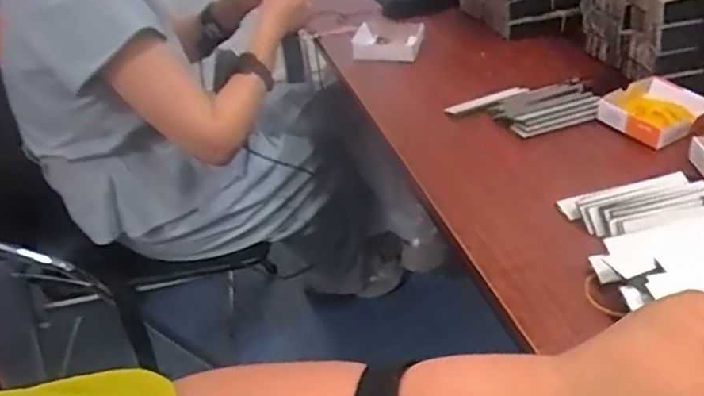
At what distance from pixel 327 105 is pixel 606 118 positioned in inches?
23.48

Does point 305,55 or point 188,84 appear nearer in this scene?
point 188,84

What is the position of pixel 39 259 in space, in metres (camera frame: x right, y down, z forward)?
(-0.450, 0.088, 0.939)

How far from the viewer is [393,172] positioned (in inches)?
48.44

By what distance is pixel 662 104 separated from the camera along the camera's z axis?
82.1 cm

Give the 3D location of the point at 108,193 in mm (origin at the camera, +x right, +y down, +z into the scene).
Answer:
(-353, -7, 940)

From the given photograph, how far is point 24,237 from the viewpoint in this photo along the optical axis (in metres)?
0.954

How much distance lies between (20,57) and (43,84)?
0.135 ft

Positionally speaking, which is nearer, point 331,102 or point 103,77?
point 103,77

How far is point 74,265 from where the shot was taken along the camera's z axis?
96.4cm

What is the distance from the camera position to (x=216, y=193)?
100.8 cm

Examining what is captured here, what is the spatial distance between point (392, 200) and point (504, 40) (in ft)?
1.315

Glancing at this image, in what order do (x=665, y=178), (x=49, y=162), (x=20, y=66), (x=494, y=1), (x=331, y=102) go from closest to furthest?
(x=665, y=178)
(x=20, y=66)
(x=49, y=162)
(x=494, y=1)
(x=331, y=102)

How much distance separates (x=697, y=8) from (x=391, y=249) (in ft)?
2.737

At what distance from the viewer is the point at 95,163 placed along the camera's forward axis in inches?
35.53

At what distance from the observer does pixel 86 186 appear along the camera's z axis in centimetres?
92.7

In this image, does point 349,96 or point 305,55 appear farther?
point 349,96

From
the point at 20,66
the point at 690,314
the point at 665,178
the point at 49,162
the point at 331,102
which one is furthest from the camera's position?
the point at 331,102

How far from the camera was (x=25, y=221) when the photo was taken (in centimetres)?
94.6

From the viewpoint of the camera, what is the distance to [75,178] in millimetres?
920

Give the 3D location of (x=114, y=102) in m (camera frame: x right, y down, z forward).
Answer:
(-0.306, -0.123, 0.836)

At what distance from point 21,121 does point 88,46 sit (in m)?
0.131

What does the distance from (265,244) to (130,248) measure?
22.0 cm
